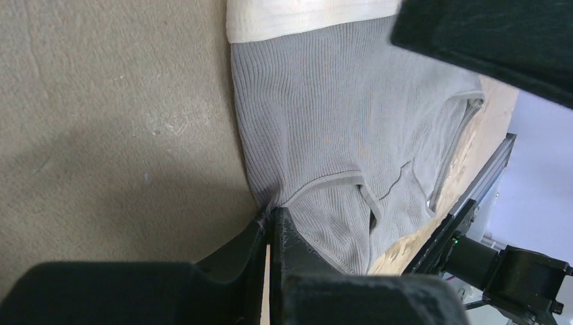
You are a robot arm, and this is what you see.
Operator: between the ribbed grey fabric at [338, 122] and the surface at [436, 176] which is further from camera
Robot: surface at [436, 176]
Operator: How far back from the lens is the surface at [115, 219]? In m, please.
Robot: 0.100
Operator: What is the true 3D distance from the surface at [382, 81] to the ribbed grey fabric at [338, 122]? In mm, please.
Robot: 45
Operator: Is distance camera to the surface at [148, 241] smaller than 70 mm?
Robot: No
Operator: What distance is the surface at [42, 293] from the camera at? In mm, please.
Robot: 32
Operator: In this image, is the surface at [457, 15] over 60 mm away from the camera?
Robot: Yes
